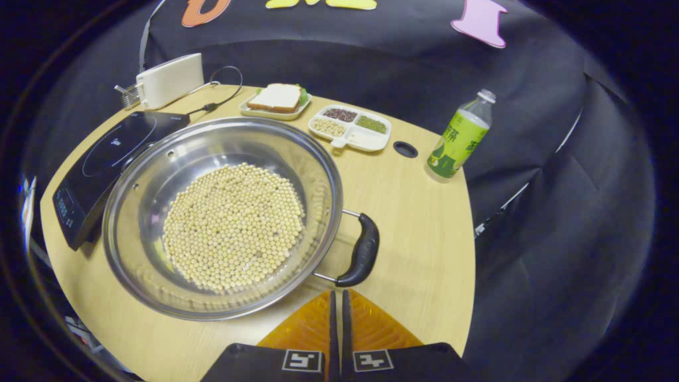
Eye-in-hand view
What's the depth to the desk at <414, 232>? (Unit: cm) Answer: 28.0 centimetres
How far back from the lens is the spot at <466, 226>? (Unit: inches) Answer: 12.0 inches
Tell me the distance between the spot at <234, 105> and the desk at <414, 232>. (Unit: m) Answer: 0.513 metres
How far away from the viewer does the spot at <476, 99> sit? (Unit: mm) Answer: 255 millimetres
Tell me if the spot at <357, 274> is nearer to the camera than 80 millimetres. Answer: no
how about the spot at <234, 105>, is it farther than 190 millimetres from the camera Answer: yes
